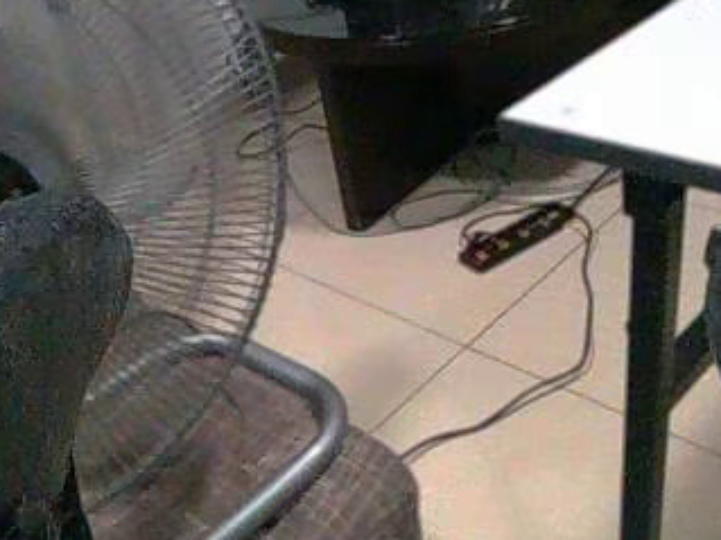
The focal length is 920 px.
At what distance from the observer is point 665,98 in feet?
1.77

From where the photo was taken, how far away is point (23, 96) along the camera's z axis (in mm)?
494

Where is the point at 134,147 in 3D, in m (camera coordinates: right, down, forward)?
(-0.132, -0.072, 0.536)

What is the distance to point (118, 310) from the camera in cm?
10.3

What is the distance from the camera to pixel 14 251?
0.08 m

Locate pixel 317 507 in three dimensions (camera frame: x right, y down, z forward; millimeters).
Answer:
(-31, 170, 690)

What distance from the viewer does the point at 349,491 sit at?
69.9cm

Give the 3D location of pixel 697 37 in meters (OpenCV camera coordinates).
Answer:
(0.225, -0.155, 0.606)

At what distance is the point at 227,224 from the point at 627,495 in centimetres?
35.1

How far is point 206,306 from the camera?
0.62m

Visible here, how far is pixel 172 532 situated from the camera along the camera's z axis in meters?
0.69

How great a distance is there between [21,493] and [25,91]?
46.2 cm

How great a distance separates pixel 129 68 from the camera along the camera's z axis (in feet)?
1.71

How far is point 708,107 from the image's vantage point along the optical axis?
20.51 inches
